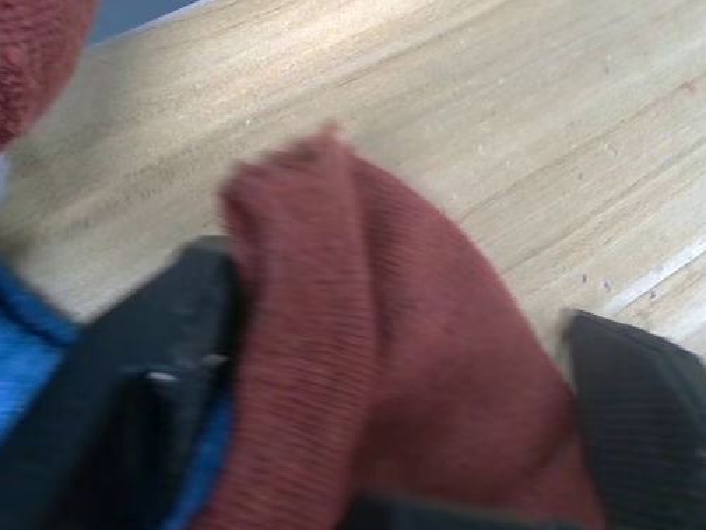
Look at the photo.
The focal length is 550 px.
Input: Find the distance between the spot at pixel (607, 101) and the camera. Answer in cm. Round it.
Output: 13 centimetres
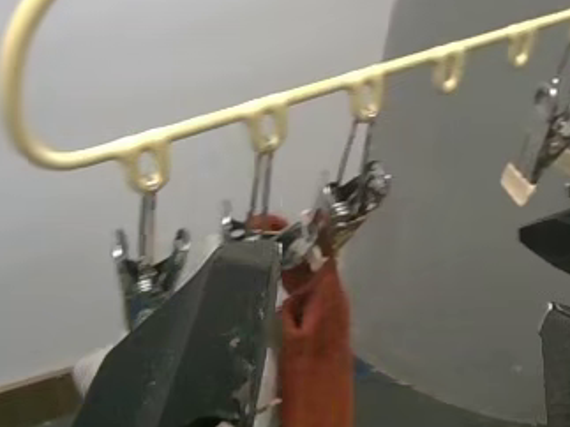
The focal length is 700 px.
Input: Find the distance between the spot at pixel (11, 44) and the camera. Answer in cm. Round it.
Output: 16 centimetres
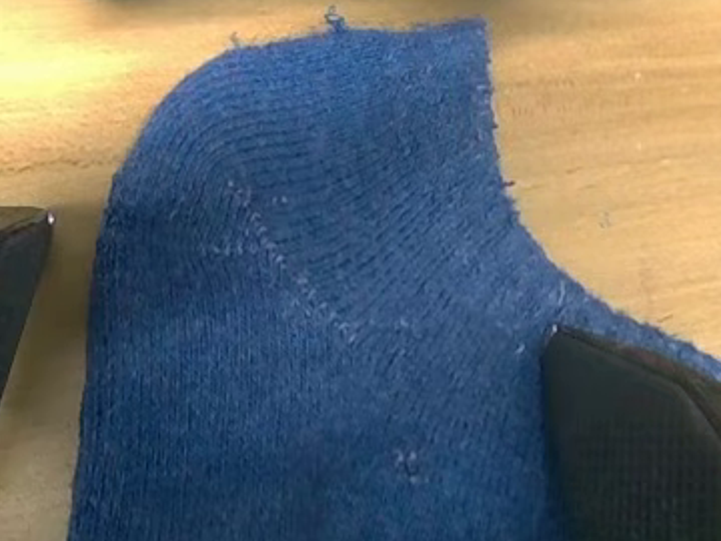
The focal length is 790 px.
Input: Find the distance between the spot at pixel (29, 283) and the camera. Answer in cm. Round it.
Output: 9 centimetres
